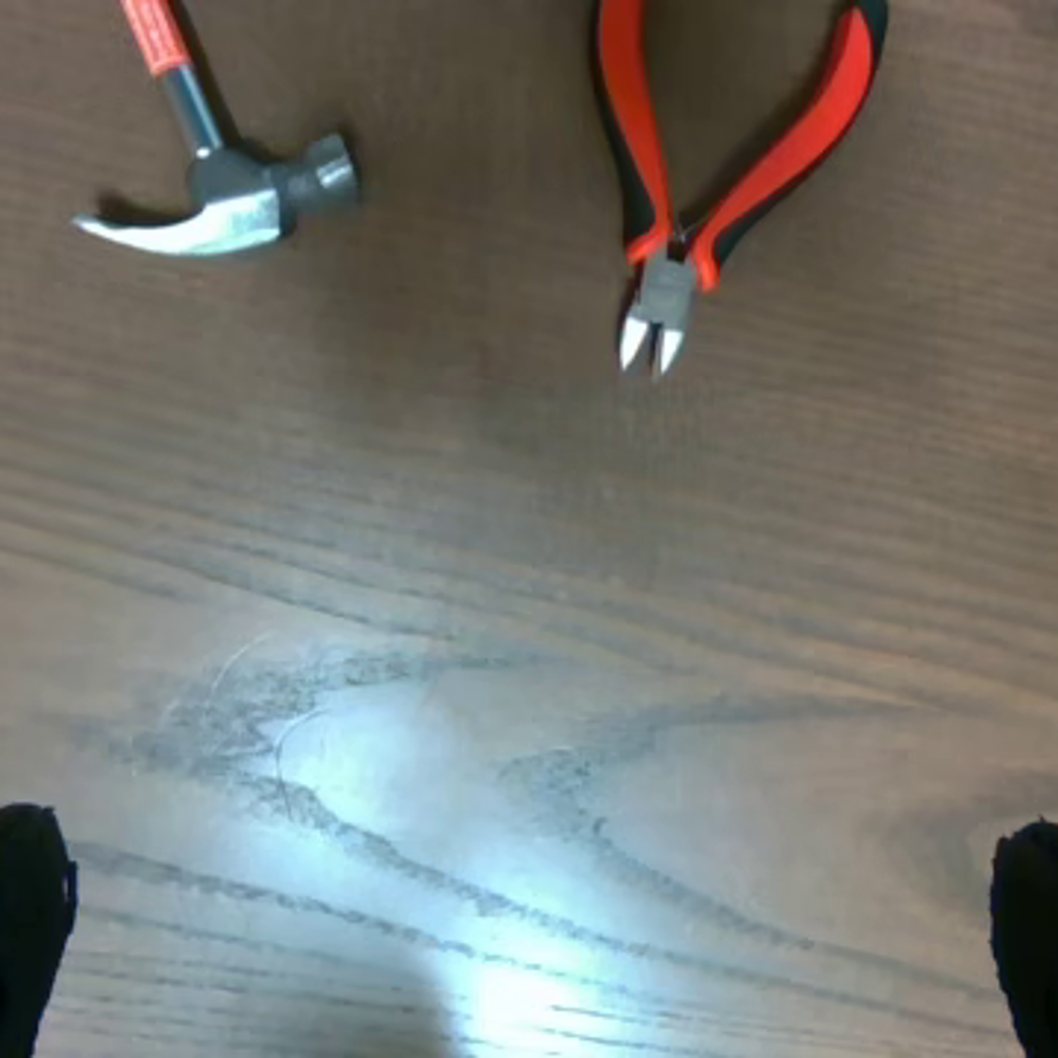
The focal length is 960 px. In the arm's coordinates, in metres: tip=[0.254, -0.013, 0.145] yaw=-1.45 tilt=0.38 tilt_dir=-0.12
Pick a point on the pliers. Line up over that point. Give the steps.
Pliers: at (680, 251)
Where the gripper would land: (479, 605)
Error right in the image ≈ 0.049 m
Error up in the image ≈ 0.091 m
Image right, in the arm's axes = (cos(yaw), sin(yaw)) = (cos(-1.45), sin(-1.45)) = (0.121, -0.993)
Image up, in the arm's axes = (-sin(yaw), cos(yaw)) = (0.993, 0.121)
Move = error right × image right + error up × image up = 0.049 × (0.121, -0.993) + 0.091 × (0.993, 0.121) = (0.096, -0.038) m
New position = tip + move = (0.254, -0.013) + (0.096, -0.038) = (0.350, -0.051) m
Length of the move = √(0.096² + (-0.038)²) = 0.103 m
Lined up already (within 0.02 m)? 0.103 ≥ 0.02, so no
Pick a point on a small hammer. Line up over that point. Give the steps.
Small hammer: at (254, 195)
Where the gripper would land: (479, 605)
Error right in the image ≈ -0.053 m
Error up in the image ≈ 0.100 m
Image right, in the arm's axes = (cos(yaw), sin(yaw)) = (cos(-1.45), sin(-1.45)) = (0.121, -0.993)
Image up, in the arm's axes = (-sin(yaw), cos(yaw)) = (0.993, 0.121)
Move = error right × image right + error up × image up = -0.053 × (0.121, -0.993) + 0.100 × (0.993, 0.121) = (0.093, 0.065) m
New position = tip + move = (0.254, -0.013) + (0.093, 0.065) = (0.347, 0.052) m
Length of the move = √(0.093² + 0.065²) = 0.113 m
Lined up already (within 0.02 m)? 0.113 ≥ 0.02, so no
